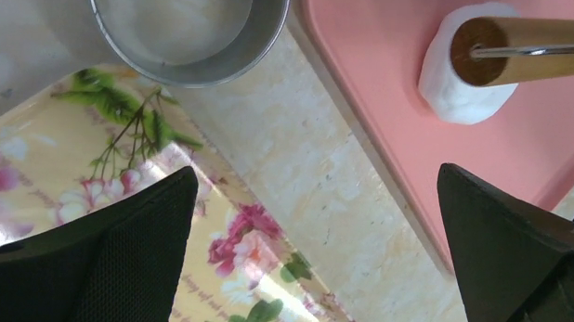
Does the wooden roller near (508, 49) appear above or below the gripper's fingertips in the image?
above

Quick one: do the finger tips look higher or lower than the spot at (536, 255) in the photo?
higher

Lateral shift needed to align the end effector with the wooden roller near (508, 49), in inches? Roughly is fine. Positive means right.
3

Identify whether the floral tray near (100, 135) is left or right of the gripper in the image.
left

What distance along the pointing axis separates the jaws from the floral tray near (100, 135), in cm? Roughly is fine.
2

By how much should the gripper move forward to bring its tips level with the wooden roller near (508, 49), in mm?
39

